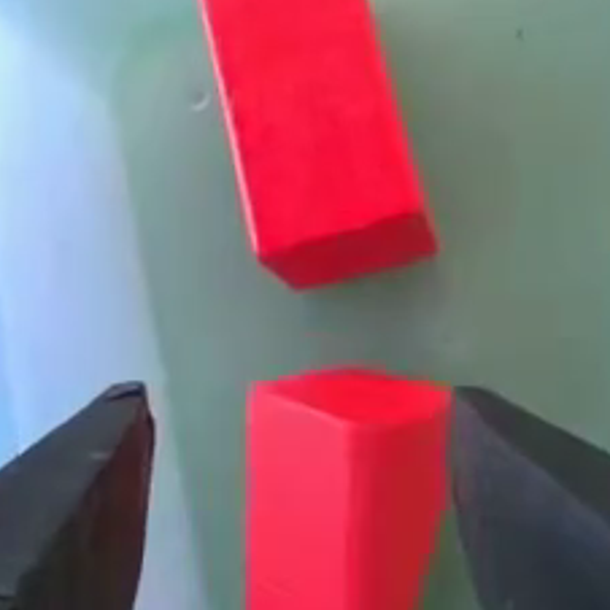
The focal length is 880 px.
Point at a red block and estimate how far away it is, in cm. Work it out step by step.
Location: (346, 519)
Edge pixels: (247, 556), (431, 561)
Span in pixels = √((431 - 247)² + (561 - 556)²) = 184 px
Physical span ≈ 3.1 cm
Distance from the camera = focal length × physical span / span in pixels = 880 × 3.1 / 184 = 14.8 cm
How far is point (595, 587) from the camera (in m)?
0.07
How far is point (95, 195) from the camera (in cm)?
19.1
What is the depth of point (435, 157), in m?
0.18
